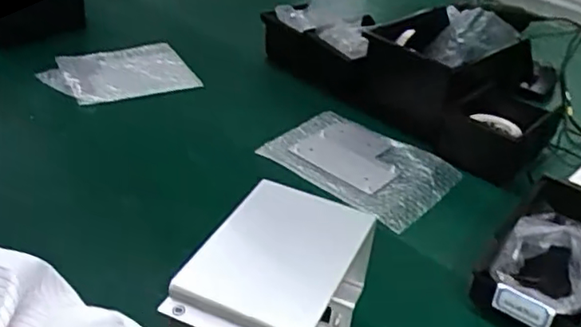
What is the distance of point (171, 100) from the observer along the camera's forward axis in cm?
88.5

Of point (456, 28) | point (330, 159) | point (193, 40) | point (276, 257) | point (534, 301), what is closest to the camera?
point (276, 257)

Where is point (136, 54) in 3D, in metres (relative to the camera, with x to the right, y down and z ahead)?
(-0.233, -0.165, 0.927)

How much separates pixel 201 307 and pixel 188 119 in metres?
0.441

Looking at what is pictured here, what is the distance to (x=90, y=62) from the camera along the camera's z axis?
91.5 centimetres

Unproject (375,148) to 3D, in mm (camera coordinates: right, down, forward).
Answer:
(111, -19, 797)

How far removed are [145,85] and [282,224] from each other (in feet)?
1.542

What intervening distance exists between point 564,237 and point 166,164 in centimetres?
44.2

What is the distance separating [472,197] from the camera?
2.389 ft

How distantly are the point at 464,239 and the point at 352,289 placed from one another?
164 mm

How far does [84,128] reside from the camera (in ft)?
2.662

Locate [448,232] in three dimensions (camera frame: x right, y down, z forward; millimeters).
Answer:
(171, 74, 660)

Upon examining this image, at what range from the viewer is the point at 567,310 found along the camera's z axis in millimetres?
547

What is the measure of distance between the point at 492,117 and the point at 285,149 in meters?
0.265

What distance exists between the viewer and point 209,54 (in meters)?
1.095

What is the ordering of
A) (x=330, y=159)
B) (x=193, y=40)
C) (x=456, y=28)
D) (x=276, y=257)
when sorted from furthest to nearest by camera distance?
(x=193, y=40), (x=456, y=28), (x=330, y=159), (x=276, y=257)

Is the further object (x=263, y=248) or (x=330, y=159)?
(x=330, y=159)

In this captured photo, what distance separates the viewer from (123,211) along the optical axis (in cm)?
73.2

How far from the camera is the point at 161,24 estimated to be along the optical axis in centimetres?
116.8

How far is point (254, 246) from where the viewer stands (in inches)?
19.22

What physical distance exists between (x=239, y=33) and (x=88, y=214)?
1.327 ft

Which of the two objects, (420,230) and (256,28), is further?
(256,28)

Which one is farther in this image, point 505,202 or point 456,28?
point 456,28
